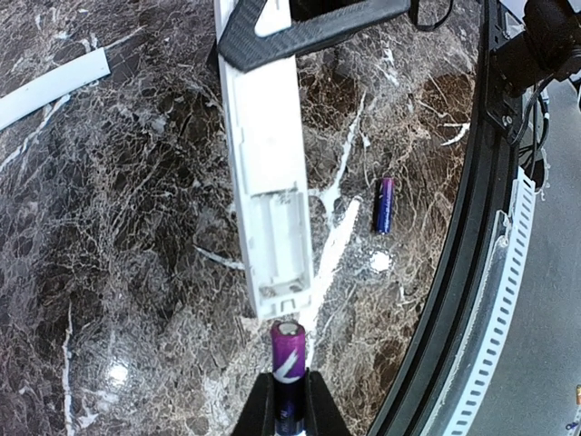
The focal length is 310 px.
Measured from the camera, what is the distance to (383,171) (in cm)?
23.7

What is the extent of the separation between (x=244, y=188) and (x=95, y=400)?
0.600ft

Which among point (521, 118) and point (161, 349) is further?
point (521, 118)

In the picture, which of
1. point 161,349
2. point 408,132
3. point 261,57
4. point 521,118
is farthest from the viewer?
point 521,118

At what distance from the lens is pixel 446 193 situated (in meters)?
0.251

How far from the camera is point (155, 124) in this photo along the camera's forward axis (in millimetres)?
200

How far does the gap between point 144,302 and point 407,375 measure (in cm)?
20.8

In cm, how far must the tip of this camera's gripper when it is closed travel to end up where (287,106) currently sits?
10.2

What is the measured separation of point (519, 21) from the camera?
363mm

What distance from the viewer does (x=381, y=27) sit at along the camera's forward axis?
26.4 centimetres

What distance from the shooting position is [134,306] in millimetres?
181

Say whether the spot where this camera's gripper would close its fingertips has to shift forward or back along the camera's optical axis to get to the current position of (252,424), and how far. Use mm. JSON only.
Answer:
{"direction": "back", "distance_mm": 30}

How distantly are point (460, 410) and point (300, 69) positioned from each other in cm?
34.2

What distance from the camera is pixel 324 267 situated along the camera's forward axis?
0.705 feet

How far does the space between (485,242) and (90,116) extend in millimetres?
355

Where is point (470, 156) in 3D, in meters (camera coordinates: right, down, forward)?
(0.186, -0.062, 0.267)

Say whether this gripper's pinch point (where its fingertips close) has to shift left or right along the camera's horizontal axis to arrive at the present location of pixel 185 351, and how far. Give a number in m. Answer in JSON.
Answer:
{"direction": "left", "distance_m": 0.066}

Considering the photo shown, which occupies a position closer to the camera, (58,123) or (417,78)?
(58,123)

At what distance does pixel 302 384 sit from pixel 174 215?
0.145 metres

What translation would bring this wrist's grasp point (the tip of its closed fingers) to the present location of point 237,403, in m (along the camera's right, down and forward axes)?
(-0.034, 0.073, 0.095)

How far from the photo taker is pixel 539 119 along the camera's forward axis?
0.304 m

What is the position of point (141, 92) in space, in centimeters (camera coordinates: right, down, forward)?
(-10.4, -9.3, 20.0)

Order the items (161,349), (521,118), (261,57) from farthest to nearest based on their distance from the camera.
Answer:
(521,118)
(161,349)
(261,57)

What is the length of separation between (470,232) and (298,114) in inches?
8.70

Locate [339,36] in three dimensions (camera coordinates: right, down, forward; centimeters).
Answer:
(2.3, -7.3, 10.9)

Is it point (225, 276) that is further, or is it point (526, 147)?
point (526, 147)

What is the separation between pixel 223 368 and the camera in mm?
189
